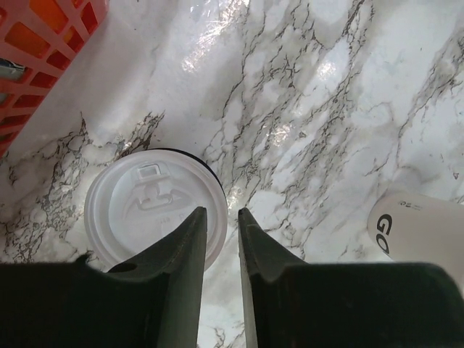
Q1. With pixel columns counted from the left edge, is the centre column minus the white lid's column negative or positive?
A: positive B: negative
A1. A

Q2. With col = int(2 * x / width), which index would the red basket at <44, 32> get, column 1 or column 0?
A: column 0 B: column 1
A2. A

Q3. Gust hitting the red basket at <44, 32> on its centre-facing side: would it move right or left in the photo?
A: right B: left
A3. B

